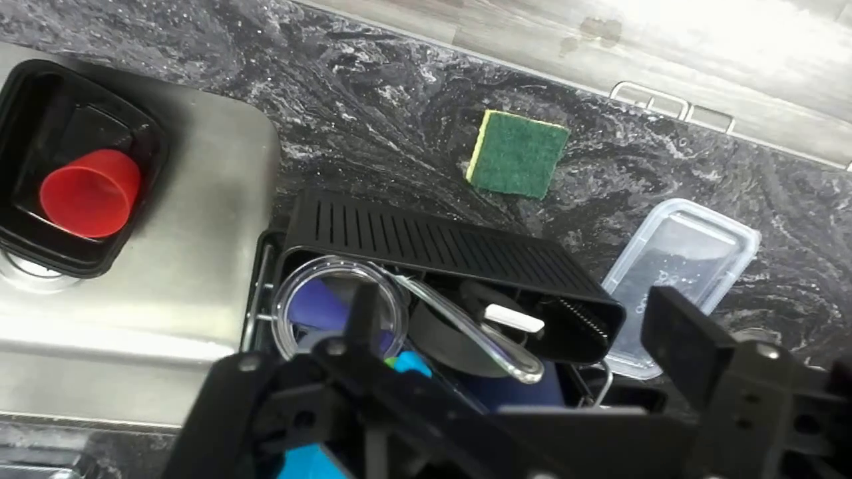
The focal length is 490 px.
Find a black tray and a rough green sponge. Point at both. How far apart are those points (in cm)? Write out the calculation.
Black tray: at (66, 126), depth ≈ 52.8 cm
Rough green sponge: at (520, 156), depth ≈ 45.4 cm
Offset across the image ≈ 47.7 cm
Depth offset = 52.8 − 45.4 = 7.4 cm
Total distance = √(offset across the image² + depth offset²) = √(47.7² + 7.4²) = 48.3 cm
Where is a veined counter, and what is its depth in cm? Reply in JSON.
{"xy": [379, 140], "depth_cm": 44.4}
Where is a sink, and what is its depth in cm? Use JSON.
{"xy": [213, 172], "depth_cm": 57.6}
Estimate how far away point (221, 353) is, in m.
0.646
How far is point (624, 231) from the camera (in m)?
0.529
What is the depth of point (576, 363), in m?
0.379
